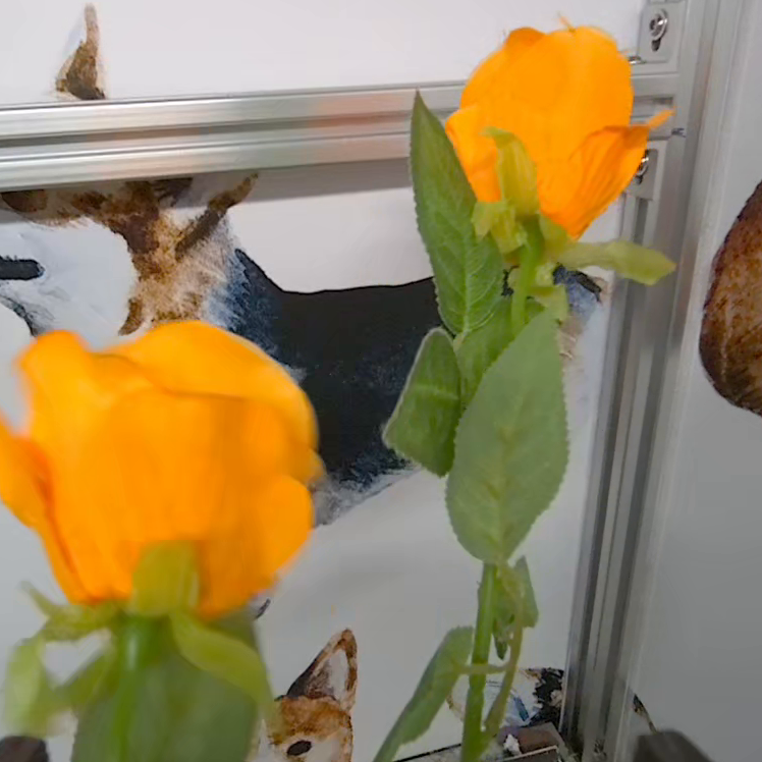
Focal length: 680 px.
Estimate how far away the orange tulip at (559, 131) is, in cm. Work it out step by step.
Real size ≈ 5.3 cm
Endpoints: (484, 61), (622, 191)
Apparent size = √((622 - 484)² + (191 - 61)²) = 190 px
Depth = focal length × real size / apparent size = 680 × 5.3 / 190 = 19.0 cm
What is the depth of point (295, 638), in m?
0.46
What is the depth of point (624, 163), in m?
0.20
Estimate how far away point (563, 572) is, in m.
0.49
